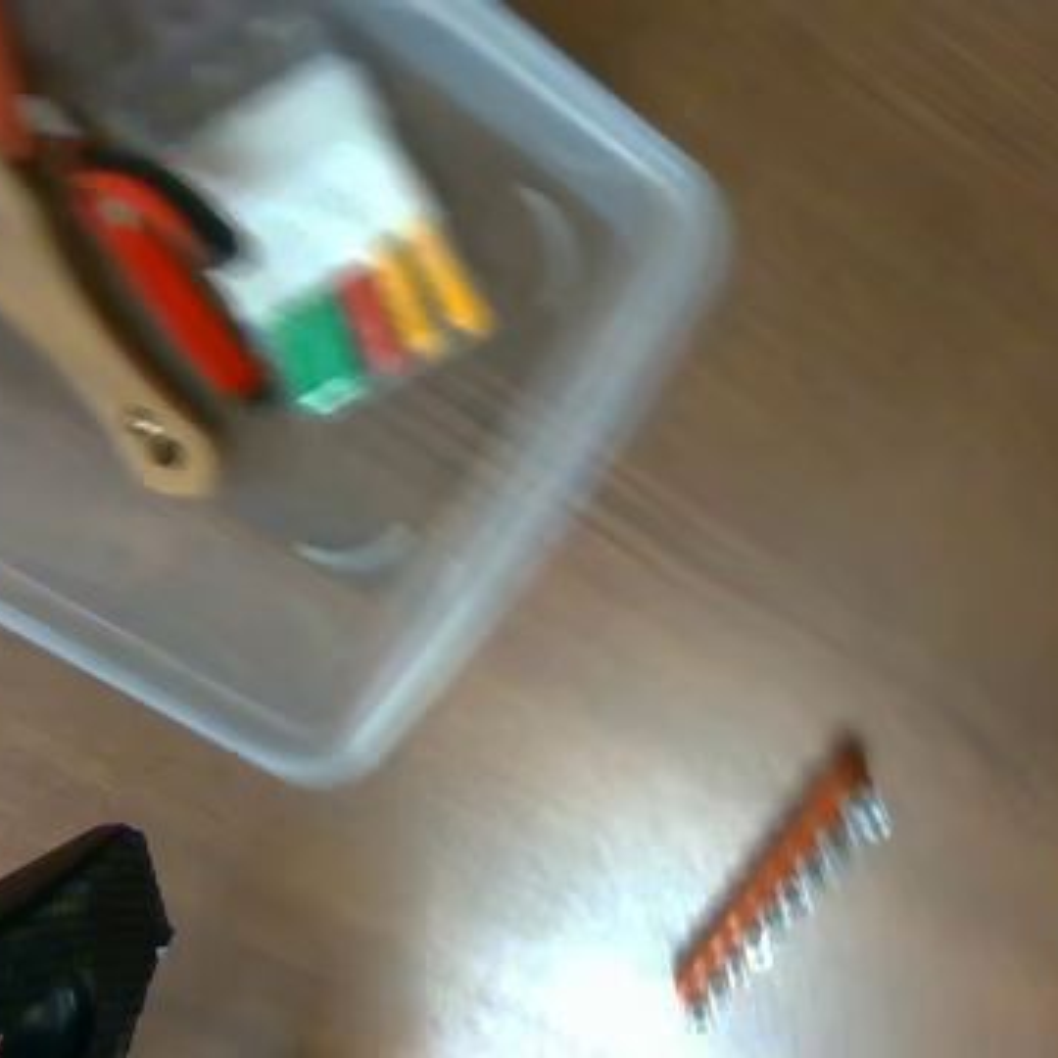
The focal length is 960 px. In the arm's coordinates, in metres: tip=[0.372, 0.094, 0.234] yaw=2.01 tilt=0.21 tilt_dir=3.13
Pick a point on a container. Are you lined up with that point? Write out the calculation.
Container: at (283, 606)
Going straight down, the gripper lands at: (543, 460)
Error right in the image ≈ -0.094 m
Error up in the image ≈ -0.052 m
Image right, in the arm's axes = (cos(yaw), sin(yaw)) = (cos(2.01), sin(2.01)) = (-0.425, 0.905)
Image up, in the arm's axes = (-sin(yaw), cos(yaw)) = (-0.905, -0.425)
Move = error right × image right + error up × image up = -0.094 × (-0.425, 0.905) + (-0.052) × (-0.905, -0.425) = (0.087, -0.063) m
Target = tip + move = (0.372, 0.094) + (0.087, -0.063) = (0.459, 0.031) m
Distance to move = √(0.087² + (-0.063)²) = 0.107 m
Lined up (within 0.02 m)? 0.107 ≥ 0.02, so no
